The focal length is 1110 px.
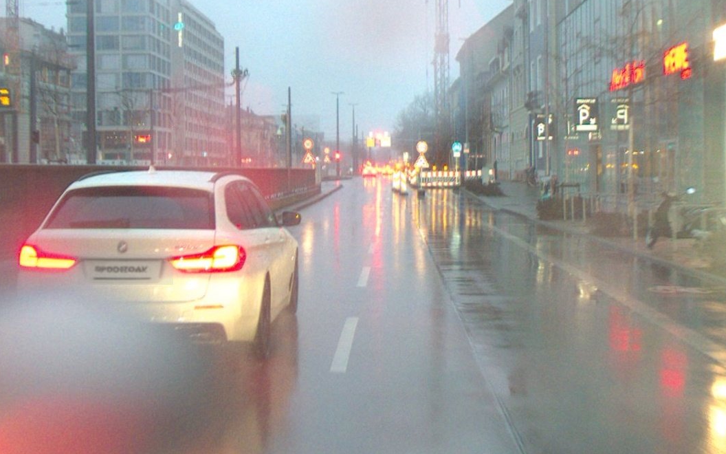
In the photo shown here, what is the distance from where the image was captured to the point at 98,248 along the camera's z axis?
23.8 feet

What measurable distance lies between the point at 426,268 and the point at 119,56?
57.4 metres

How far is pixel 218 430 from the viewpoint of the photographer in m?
7.24

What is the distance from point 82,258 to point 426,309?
188 ft

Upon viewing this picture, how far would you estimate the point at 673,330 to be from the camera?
438 inches

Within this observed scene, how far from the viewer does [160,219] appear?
729cm

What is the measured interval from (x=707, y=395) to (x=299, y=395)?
9.92ft

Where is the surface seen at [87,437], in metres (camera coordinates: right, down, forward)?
(-1.75, 1.28, 7.19)

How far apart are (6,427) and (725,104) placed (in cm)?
2734

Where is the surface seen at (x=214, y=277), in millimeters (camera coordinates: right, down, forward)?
(-981, 313, 7350)

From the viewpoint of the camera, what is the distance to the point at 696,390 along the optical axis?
27.1 ft

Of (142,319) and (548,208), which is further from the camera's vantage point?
(548,208)

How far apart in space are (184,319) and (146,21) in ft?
6.05

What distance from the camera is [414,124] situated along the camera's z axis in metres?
63.9

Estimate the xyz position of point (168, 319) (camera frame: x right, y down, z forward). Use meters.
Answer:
(-1.27, 0.57, 7.28)

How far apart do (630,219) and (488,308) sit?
37604mm

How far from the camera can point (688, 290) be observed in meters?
14.8

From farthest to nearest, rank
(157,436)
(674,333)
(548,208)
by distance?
(548,208) → (674,333) → (157,436)

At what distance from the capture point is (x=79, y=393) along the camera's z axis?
731 cm

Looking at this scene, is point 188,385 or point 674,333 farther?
point 674,333

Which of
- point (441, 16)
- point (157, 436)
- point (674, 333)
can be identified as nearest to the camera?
point (157, 436)

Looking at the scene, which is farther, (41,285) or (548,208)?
(548,208)

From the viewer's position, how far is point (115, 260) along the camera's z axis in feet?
23.8
